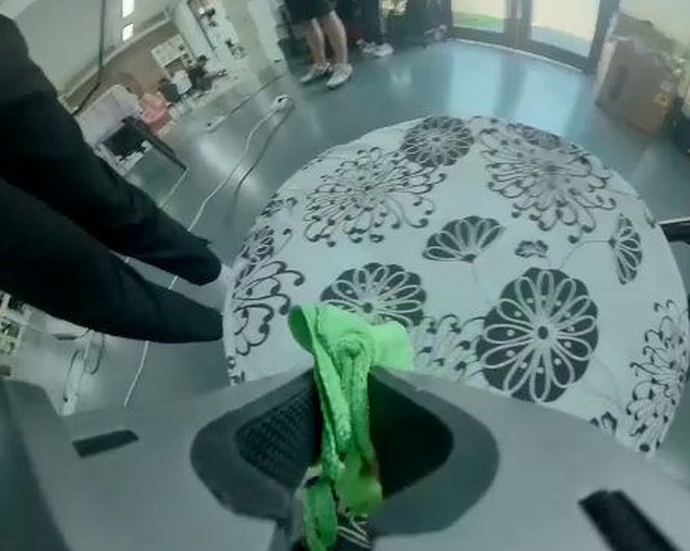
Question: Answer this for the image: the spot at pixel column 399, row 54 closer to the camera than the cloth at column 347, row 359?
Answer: No.

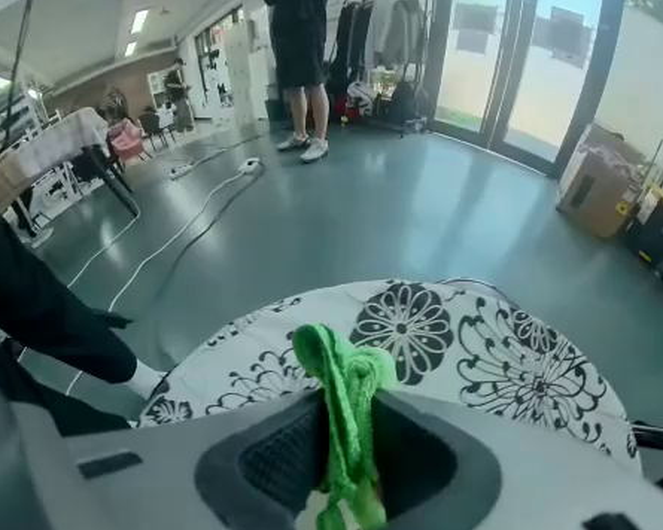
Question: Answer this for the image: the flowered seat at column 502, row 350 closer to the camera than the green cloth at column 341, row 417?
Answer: No.

